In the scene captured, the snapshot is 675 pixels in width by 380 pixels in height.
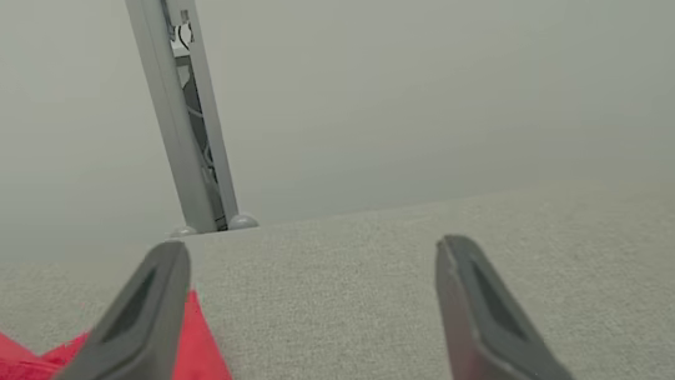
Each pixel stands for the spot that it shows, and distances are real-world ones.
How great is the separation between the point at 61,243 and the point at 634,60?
0.70 m

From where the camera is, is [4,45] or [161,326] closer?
[161,326]

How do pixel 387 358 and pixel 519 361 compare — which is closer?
pixel 519 361

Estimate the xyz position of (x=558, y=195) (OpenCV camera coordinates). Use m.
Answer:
(0.163, 0.003, 0.465)

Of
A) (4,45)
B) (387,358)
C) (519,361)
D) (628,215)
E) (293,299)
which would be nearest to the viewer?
(519,361)

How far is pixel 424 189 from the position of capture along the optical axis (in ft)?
2.48

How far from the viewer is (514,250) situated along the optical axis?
397 mm

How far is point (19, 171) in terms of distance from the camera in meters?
0.71

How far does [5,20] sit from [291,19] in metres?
0.31

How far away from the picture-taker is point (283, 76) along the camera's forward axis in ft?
2.25

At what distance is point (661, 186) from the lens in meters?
0.47

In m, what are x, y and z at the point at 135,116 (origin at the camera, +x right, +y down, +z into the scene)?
(-0.231, -0.084, 0.692)

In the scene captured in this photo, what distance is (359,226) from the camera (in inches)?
17.98

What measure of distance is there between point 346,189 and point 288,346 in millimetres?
434

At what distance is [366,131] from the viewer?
0.72 meters

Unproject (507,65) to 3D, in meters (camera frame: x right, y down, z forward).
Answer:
(0.189, -0.139, 0.690)

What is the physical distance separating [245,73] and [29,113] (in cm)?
25.1

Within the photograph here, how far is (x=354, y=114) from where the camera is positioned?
71.0cm

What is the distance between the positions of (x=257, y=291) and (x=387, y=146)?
38.0cm

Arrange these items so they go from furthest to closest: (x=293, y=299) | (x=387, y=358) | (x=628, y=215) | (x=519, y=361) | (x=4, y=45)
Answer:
1. (x=4, y=45)
2. (x=628, y=215)
3. (x=293, y=299)
4. (x=387, y=358)
5. (x=519, y=361)

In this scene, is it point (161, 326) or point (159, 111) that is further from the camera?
point (159, 111)

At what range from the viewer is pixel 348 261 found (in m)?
0.41

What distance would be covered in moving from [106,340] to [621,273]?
0.34 meters
